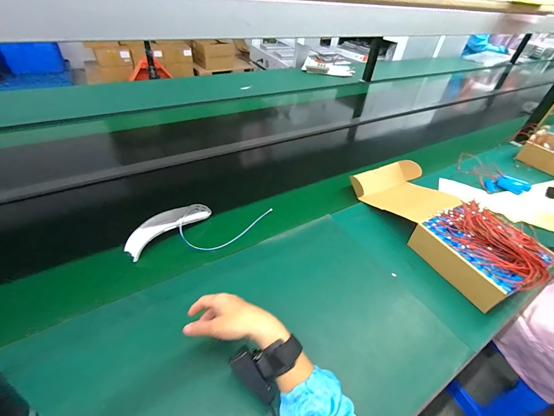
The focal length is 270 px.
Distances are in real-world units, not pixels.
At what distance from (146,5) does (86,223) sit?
1.316 metres

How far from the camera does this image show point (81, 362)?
0.388m

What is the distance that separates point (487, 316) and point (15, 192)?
1106 mm

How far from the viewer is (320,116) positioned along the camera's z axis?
194.4cm

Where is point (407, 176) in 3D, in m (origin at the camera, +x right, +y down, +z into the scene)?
(0.394, -0.096, 0.808)

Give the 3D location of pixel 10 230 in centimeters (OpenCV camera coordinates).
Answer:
(-77.2, 6.6, 77.5)

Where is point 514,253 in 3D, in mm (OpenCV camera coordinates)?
(453, 86, 509)

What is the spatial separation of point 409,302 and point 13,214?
1021mm

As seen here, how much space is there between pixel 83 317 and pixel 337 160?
1724 millimetres

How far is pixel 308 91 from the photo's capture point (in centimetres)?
168.1

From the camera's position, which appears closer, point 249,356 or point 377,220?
point 249,356

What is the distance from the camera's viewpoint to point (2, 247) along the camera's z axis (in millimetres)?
794

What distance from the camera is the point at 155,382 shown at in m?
0.394

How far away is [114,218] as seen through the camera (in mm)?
1099

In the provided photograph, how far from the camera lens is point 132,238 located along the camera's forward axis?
0.558 metres

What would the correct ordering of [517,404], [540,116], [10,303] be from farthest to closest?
[540,116], [517,404], [10,303]

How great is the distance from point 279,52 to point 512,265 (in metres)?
1.797

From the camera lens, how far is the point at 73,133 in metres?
0.987

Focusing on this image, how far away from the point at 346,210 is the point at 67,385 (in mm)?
612

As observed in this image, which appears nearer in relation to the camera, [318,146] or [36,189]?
[36,189]

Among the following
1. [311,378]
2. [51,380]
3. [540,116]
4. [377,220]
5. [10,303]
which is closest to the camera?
[311,378]

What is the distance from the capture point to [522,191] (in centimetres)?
79.5
